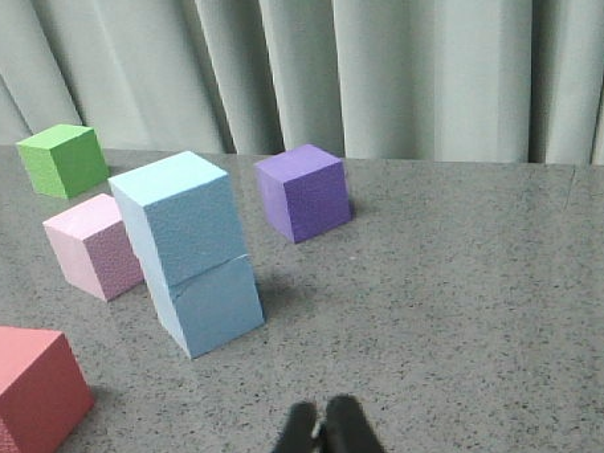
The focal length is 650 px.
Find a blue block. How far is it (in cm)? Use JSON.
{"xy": [175, 200], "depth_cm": 40.1}
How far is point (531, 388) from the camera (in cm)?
38.6
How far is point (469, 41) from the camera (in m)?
0.611
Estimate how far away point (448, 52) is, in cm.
63.2
